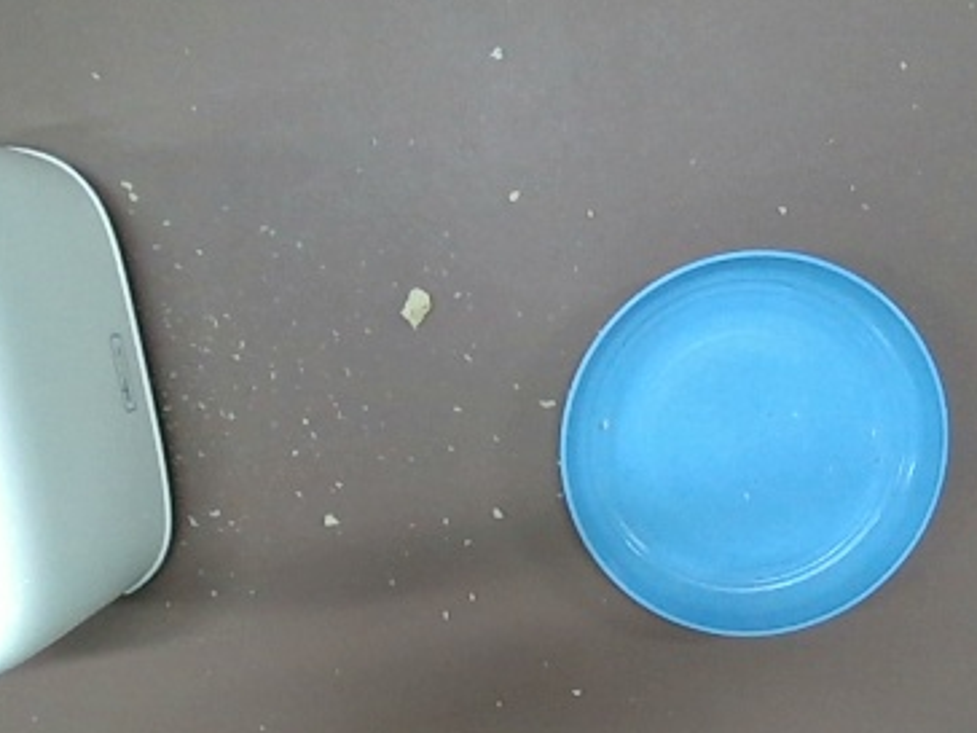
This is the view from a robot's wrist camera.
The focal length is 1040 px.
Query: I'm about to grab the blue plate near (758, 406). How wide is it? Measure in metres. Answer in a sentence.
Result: The blue plate near (758, 406) is approximately 0.198m in width.
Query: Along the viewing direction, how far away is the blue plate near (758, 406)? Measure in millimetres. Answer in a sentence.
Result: The estimated depth of the blue plate near (758, 406) from the camera is 546mm.
